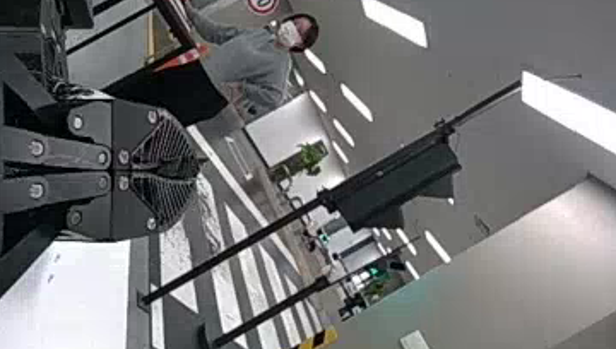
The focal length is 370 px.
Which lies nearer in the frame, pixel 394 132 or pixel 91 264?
pixel 91 264

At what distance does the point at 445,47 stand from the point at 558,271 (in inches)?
82.26

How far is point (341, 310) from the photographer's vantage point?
786.6 cm

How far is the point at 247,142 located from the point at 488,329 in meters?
8.140

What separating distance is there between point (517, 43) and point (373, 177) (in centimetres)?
137.5

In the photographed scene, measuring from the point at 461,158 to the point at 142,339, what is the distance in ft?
11.851

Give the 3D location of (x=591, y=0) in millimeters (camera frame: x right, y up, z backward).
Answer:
(1381, 849, -1760)

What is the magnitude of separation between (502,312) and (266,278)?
3.377 m

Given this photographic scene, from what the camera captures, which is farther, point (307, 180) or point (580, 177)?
point (307, 180)

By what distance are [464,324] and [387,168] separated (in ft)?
3.152

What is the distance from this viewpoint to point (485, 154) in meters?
3.593

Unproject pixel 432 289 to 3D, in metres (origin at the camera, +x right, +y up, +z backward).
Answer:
(0.752, -0.700, -2.247)

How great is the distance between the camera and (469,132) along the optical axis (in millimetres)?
3684

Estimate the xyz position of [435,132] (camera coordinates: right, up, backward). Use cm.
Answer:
(71.1, 23.5, -205.6)

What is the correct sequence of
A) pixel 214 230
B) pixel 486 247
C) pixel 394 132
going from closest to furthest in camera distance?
pixel 486 247, pixel 214 230, pixel 394 132

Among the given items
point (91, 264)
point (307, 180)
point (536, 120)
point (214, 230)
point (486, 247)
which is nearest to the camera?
point (91, 264)

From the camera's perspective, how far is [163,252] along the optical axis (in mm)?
2566

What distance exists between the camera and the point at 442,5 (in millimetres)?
3011

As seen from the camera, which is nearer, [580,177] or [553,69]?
[553,69]

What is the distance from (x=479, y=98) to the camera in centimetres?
315.4

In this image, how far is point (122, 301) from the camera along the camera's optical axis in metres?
0.581

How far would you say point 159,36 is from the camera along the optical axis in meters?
5.763

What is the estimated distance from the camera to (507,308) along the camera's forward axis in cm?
201.3
